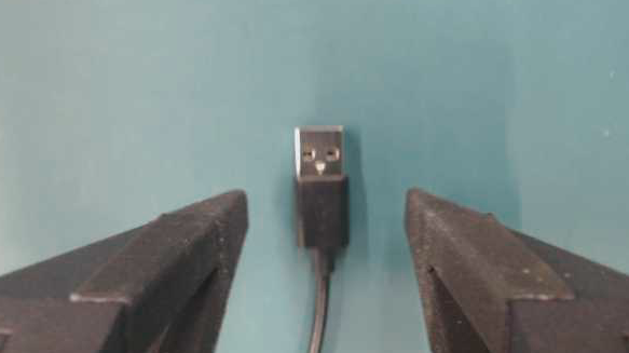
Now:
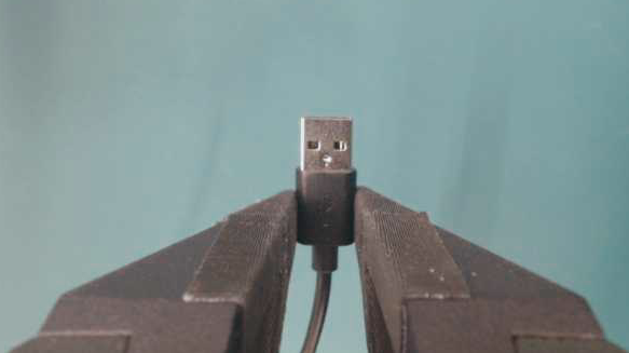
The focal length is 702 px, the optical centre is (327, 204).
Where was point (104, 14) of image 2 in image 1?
out of view
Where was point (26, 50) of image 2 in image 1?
out of view
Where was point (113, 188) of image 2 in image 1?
[114, 227]
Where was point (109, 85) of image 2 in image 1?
[79, 93]
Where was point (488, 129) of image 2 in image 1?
out of view
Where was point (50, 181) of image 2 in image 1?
[33, 231]
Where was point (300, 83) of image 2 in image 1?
[340, 41]
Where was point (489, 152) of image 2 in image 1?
out of view
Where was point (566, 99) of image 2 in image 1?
out of view
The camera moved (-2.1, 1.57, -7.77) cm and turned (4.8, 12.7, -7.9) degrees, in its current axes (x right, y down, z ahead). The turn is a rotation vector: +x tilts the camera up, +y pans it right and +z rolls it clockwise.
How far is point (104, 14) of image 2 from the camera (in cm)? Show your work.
In image 1: out of view, so can't triangulate
Estimated depth ≈ 23.0 cm
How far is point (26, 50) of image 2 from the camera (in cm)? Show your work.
In image 1: out of view, so can't triangulate
Estimated depth ≈ 22.7 cm
